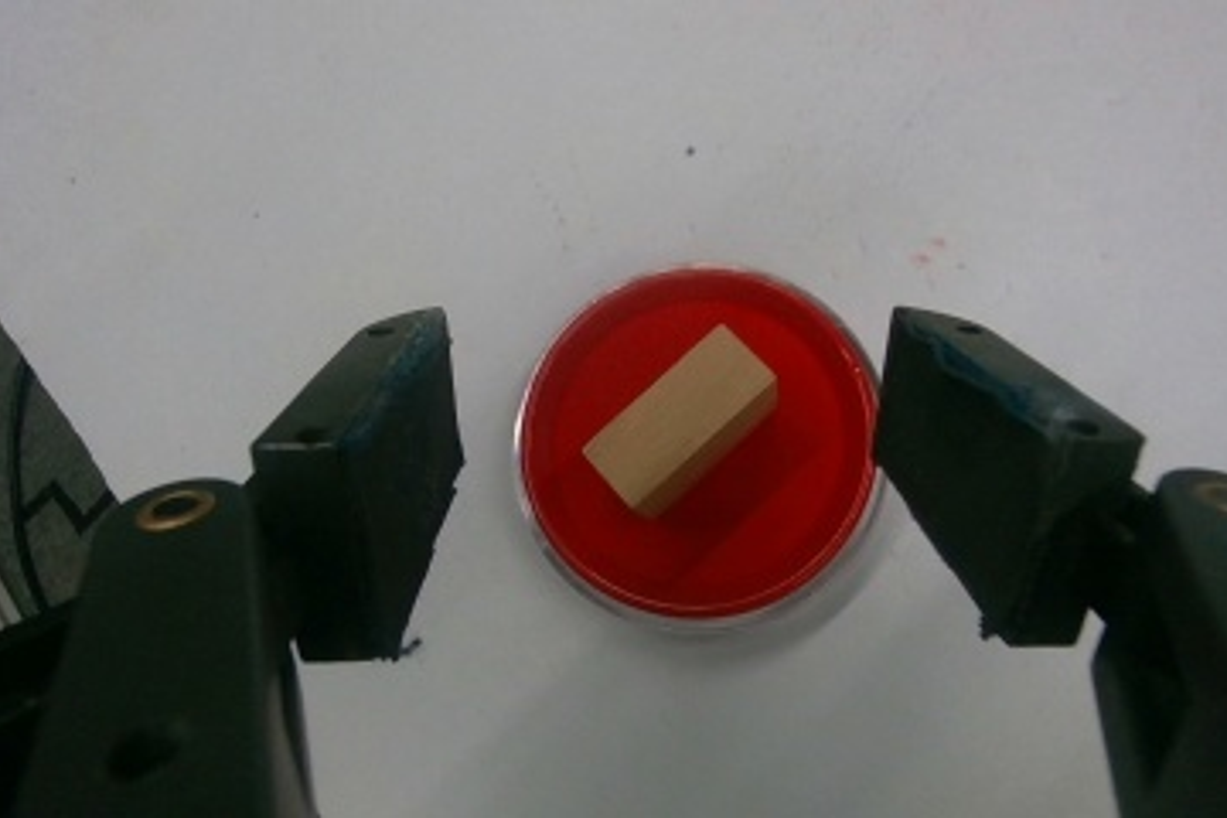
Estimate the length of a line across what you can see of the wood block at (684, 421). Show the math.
Actual span ≈ 3.6 cm
Edges: (611, 489), (755, 357)
Apparent span = sqrt((755 - 611)^2 + (489 - 357)^2) = 195 px
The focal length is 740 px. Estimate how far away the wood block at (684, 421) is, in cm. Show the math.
Depth = focal length * actual span / apparent span = 740 * 3.6 / 195 = 13.7 cm
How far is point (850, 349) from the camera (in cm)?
15.3
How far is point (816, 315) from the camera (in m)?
0.156
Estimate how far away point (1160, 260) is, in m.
0.161
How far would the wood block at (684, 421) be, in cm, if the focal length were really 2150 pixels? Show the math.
Depth = focal length * actual span / apparent span = 2150 * 3.6 / 195 = 39.7 cm
